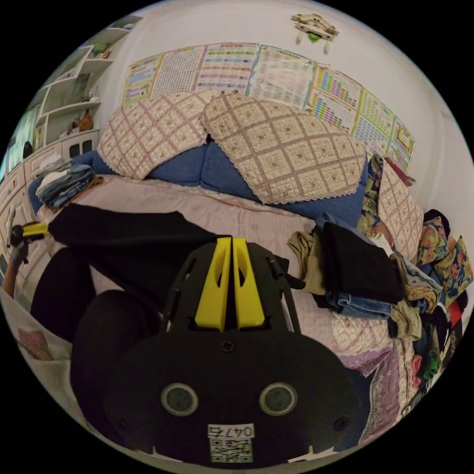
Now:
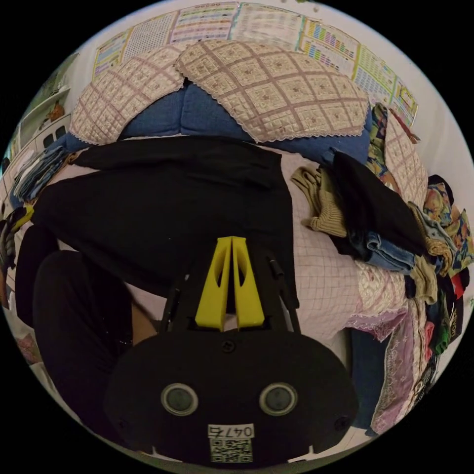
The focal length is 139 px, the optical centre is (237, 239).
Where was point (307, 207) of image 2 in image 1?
[298, 268]
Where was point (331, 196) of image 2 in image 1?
[316, 261]
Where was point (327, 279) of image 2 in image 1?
[304, 326]
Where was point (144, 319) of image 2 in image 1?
hidden
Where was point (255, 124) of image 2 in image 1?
[263, 188]
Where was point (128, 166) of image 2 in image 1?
[158, 218]
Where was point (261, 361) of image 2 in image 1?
on the gripper
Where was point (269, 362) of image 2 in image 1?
on the gripper
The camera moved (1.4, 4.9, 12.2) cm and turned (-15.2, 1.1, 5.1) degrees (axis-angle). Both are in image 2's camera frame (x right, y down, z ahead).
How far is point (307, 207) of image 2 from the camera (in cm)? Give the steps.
Same point in image 1: (298, 268)
Lens distortion: too large to triangulate
Estimated depth ≈ 33.6 cm
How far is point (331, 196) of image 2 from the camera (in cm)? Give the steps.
Same point in image 1: (316, 261)
Lens distortion: too large to triangulate
Estimated depth ≈ 30.6 cm
